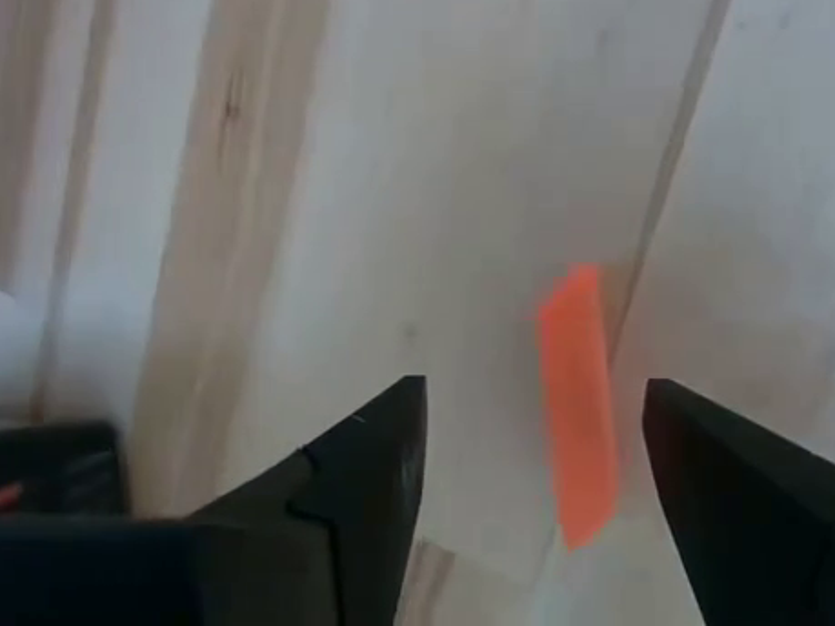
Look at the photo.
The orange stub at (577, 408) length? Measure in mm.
62 millimeters
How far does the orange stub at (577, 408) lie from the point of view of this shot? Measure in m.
0.137 meters
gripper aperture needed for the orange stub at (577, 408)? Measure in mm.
16 millimeters
